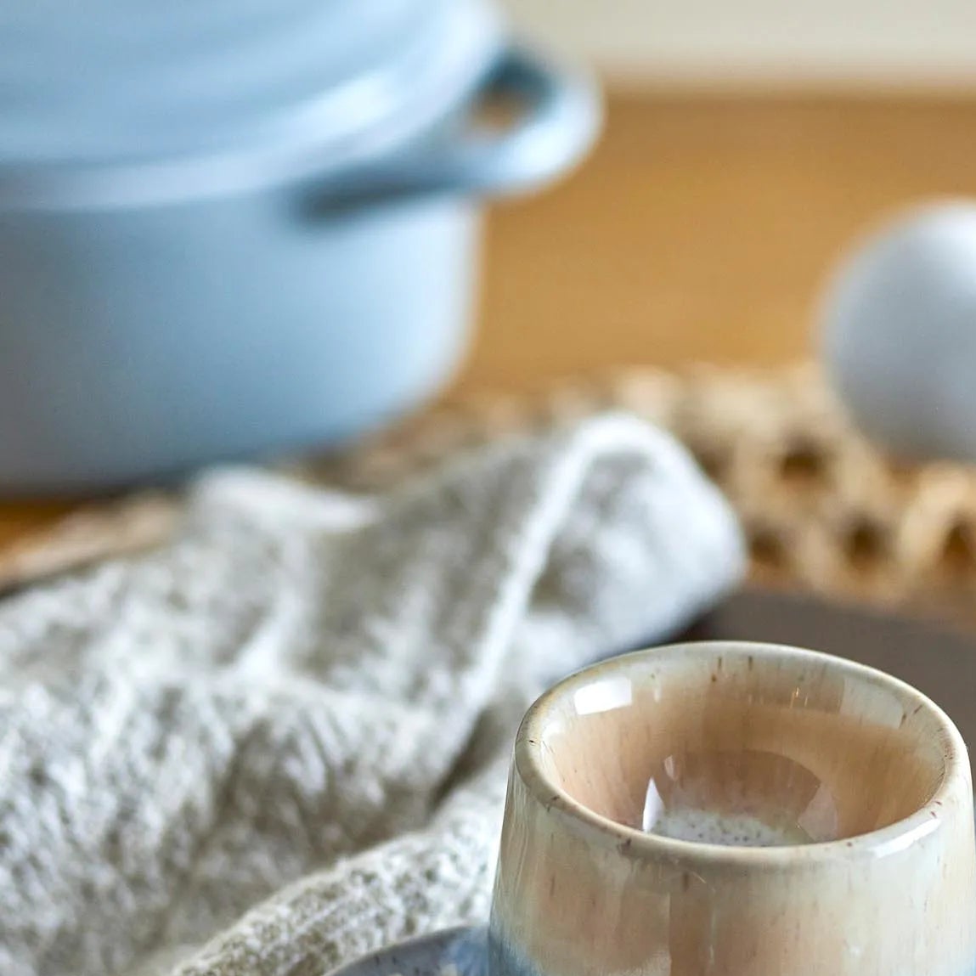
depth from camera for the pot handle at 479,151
The pot handle at 479,151 has a depth from the camera of 59.2 cm.
